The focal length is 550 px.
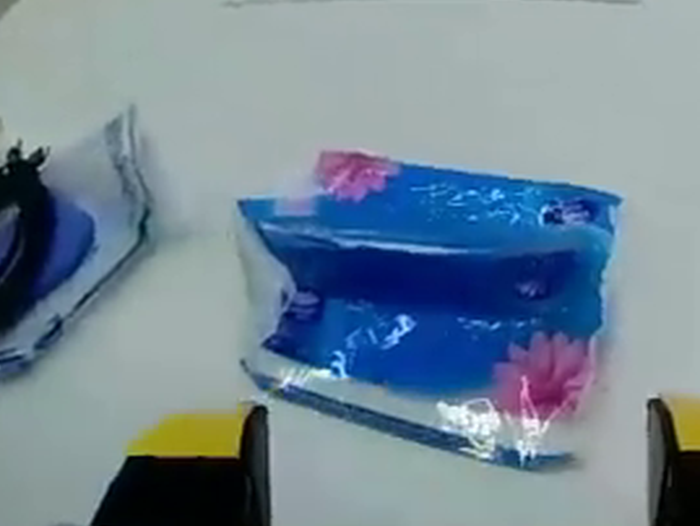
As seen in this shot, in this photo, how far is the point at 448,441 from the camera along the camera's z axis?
17.7 centimetres

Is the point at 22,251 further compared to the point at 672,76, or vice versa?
the point at 22,251

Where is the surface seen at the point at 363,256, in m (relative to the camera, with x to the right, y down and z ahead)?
(0.004, -0.002, 0.185)

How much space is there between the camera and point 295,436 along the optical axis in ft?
0.64

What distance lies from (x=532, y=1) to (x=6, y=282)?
33.8cm

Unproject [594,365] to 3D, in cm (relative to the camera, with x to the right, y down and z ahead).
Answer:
(7.9, 3.6, 16.8)

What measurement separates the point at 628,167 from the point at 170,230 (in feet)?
0.71

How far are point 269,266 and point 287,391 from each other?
4.8cm

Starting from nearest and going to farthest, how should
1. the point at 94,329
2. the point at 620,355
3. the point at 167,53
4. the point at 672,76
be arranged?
1. the point at 620,355
2. the point at 672,76
3. the point at 94,329
4. the point at 167,53

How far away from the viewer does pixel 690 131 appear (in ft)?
0.65

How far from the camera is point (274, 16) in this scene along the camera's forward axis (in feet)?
1.11

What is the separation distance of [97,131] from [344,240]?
8.21 inches

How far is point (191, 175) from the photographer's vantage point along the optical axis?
28.4cm

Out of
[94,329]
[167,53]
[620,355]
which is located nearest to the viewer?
[620,355]

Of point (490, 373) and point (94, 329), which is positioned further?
point (94, 329)

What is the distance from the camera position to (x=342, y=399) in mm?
196

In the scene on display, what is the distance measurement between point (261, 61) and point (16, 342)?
219mm

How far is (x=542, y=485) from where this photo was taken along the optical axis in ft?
0.52

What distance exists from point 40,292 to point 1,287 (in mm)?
27

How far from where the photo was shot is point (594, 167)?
207 mm

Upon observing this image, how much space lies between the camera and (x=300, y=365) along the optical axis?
207 mm

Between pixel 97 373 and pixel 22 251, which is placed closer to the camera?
pixel 97 373

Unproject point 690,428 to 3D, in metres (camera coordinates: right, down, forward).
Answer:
(0.059, 0.033, 0.083)
